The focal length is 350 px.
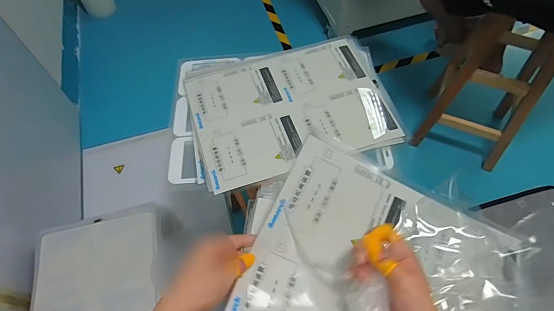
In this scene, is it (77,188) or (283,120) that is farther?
(77,188)

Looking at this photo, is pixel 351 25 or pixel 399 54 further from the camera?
pixel 399 54

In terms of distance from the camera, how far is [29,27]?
1.45 meters

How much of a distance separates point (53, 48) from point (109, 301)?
48.95 inches

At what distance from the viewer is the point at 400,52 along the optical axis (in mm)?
1770

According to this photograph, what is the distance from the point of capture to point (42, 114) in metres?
1.21

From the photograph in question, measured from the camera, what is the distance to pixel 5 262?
86.2cm

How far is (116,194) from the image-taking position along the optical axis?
4.951 feet

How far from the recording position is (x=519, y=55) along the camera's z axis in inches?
46.20

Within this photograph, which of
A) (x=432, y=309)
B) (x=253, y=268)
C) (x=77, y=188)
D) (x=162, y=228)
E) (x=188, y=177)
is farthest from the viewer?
(x=77, y=188)

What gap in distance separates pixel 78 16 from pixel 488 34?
6.412ft

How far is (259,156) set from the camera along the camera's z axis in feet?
2.14

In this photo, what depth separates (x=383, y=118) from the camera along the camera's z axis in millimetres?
688

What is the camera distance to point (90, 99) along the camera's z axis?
1.71 m

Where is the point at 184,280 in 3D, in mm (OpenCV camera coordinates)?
(-100, 135, 382)

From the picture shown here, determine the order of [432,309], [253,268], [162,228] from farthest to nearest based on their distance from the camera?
[162,228]
[253,268]
[432,309]

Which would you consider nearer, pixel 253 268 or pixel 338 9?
pixel 253 268

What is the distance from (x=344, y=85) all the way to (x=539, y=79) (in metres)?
0.69

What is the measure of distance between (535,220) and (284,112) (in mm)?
552

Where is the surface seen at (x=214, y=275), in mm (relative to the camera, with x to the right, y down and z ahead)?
(-71, 136, 400)

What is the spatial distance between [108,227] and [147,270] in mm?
165

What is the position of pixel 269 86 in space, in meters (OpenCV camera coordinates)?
(-0.015, -0.144, 0.735)

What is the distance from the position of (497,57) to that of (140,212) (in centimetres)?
127.6
